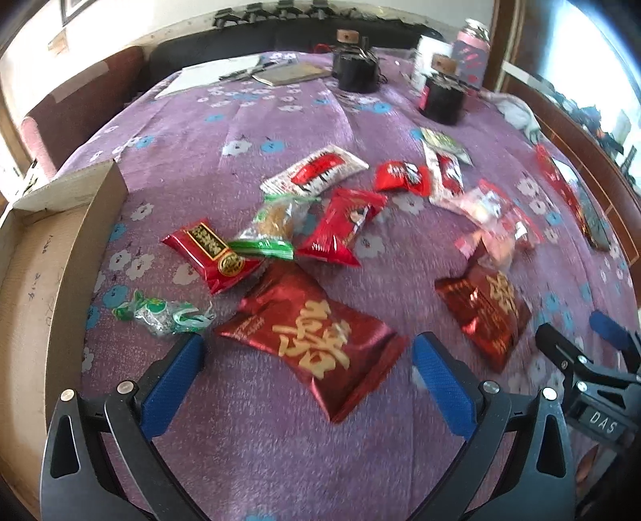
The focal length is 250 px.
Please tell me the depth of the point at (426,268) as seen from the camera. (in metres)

I'd say 0.134 metres.

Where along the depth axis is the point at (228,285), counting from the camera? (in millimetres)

Somewhere near 112 millimetres.

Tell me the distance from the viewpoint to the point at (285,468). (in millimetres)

Maybe 79 millimetres.

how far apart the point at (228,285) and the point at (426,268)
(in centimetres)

Looks like 10.9 centimetres.

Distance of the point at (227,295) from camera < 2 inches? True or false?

false

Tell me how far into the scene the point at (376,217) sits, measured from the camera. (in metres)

Maybe 0.153 metres.

